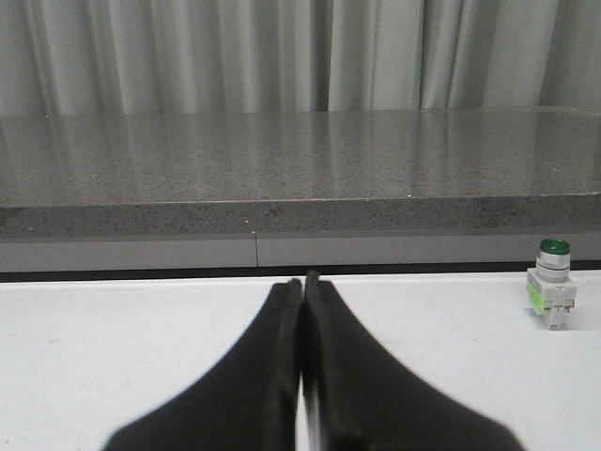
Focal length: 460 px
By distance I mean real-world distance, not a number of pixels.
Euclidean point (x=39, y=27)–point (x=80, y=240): 77 cm
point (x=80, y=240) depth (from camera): 54 cm
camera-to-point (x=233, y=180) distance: 59 cm
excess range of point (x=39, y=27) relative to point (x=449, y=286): 54 cm
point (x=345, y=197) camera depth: 51 cm
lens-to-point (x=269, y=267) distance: 56 cm
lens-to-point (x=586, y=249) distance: 54 cm
